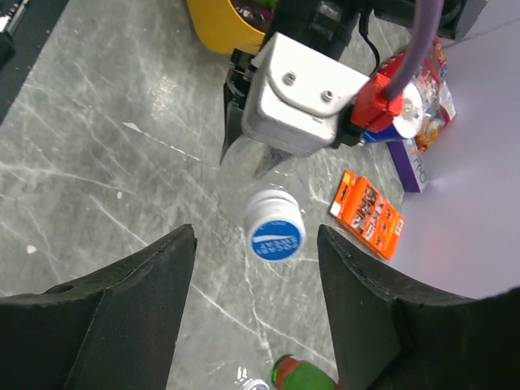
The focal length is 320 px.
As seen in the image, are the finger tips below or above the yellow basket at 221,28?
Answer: Below.
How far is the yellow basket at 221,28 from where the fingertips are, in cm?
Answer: 33.2 cm.
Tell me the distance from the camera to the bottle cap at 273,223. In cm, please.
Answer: 15.2 cm.
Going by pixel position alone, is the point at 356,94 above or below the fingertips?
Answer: Above.
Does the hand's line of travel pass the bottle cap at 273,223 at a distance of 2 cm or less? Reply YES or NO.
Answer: YES.
